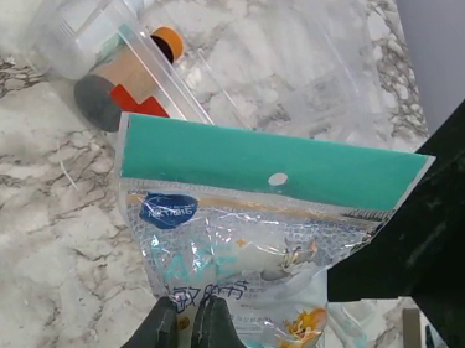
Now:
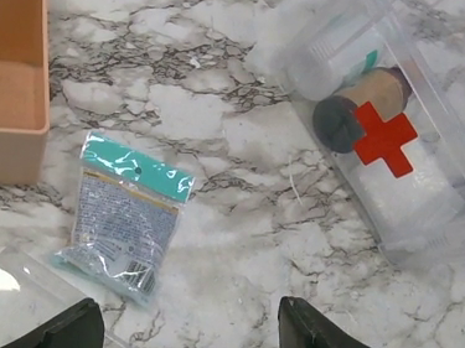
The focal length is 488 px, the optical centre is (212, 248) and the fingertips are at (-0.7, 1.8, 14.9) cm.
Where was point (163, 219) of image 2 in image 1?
out of view
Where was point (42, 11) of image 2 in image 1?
out of view
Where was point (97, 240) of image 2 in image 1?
out of view
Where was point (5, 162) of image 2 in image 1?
out of view
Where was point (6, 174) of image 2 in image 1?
out of view
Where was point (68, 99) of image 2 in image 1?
out of view
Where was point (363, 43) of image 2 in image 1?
[103, 24]
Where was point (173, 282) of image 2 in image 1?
out of view
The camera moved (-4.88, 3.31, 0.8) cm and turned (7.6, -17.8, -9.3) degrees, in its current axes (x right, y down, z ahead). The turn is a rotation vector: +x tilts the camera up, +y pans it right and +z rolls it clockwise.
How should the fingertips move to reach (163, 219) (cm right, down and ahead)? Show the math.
Match in image 1: out of view, so can't triangulate
Estimated depth ≈ 32.3 cm
Right of the camera = (x - centre x) × depth / focal length = (163 - 212) × 32.3 / 488 = -3.2 cm
Down from the camera = (y - centre y) × depth / focal length = (219 - 248) × 32.3 / 488 = -1.9 cm
Offset = (right, down, depth) - fingertips = (-3.2, -1.9, 32.3) - (-0.7, 1.8, 14.9) = (-2.5, -3.7, 17.4) cm
Between the fingers? no
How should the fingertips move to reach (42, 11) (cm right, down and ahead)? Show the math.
Match in image 1: out of view, so can't triangulate
Estimated depth ≈ 23.4 cm
Right of the camera ≈ -8.3 cm
Down from the camera ≈ -11.5 cm
Offset = (right, down, depth) - fingertips = (-8.3, -11.5, 23.4) - (-0.7, 1.8, 14.9) = (-7.6, -13.3, 8.5) cm
Between the fingers? no
